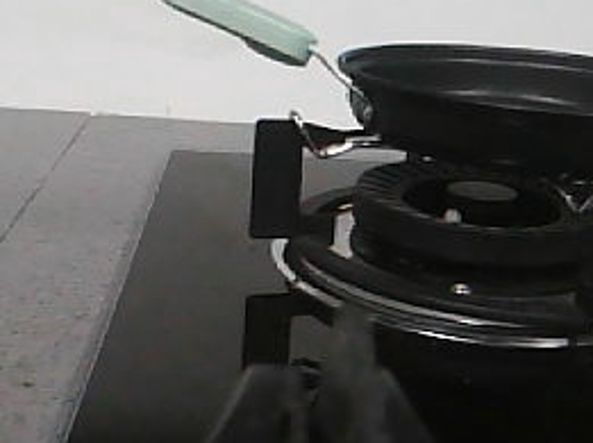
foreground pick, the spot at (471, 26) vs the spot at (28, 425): the spot at (28, 425)
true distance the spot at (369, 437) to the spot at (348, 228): 38.0 cm
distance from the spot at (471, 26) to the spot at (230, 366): 41.0 cm
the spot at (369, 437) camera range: 10.4 cm
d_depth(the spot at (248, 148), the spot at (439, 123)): 27.8 cm
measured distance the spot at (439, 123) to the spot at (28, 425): 17.4 cm
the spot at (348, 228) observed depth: 48.3 cm
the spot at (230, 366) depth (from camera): 37.9 cm
